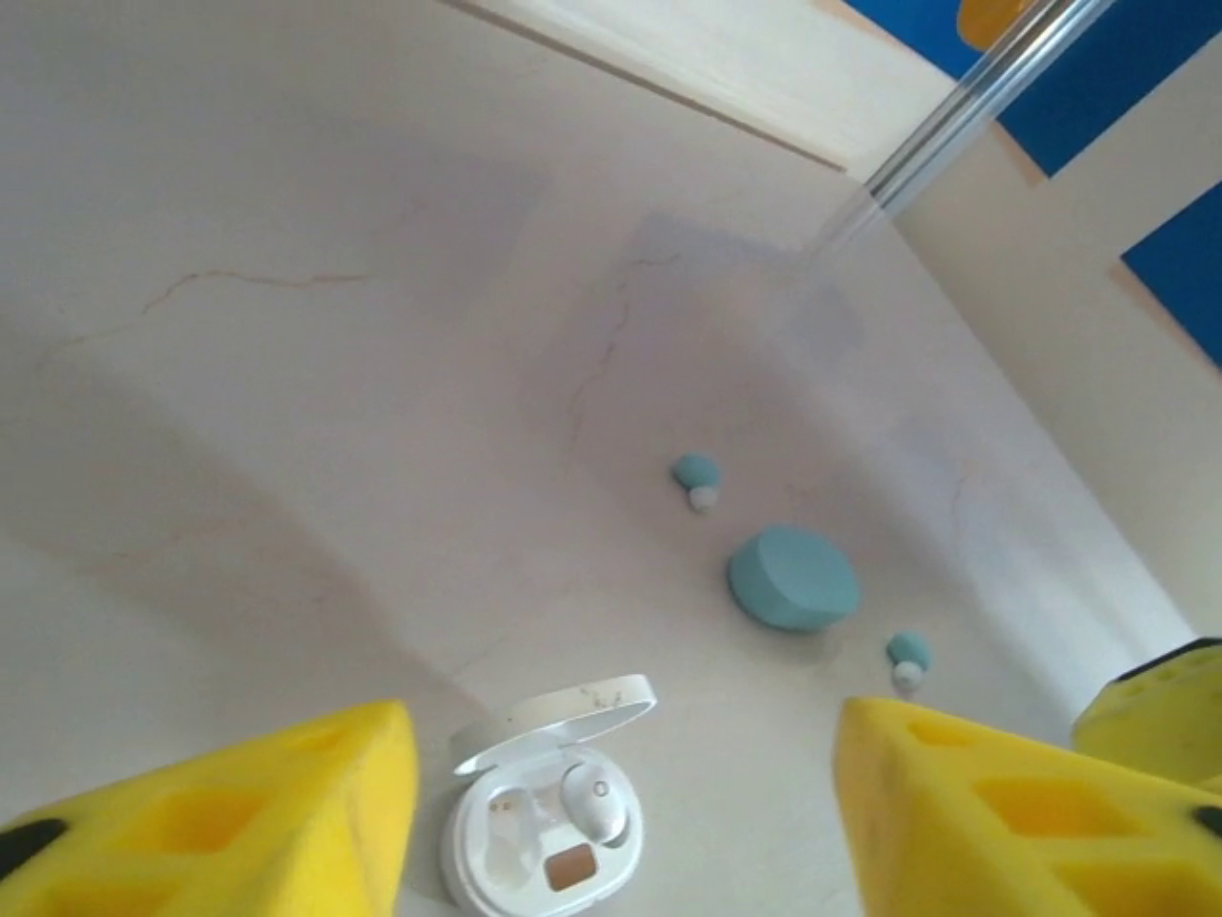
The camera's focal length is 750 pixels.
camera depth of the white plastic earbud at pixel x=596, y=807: 20.7 cm
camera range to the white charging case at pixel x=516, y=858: 19.3 cm
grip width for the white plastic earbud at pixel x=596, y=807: 1.6 cm
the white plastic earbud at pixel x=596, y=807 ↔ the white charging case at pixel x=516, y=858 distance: 2.6 cm
